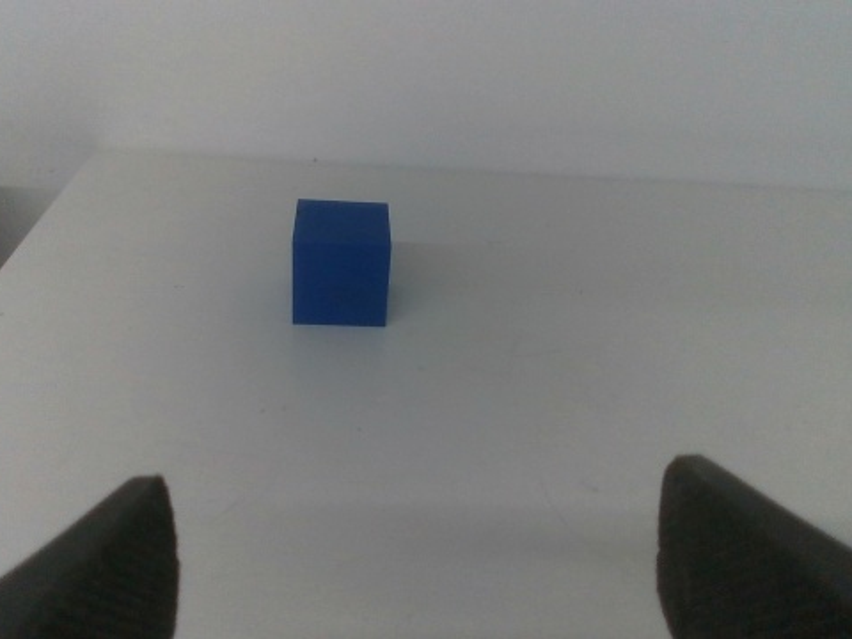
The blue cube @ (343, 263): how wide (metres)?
0.050
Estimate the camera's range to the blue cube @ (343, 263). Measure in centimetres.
41.4
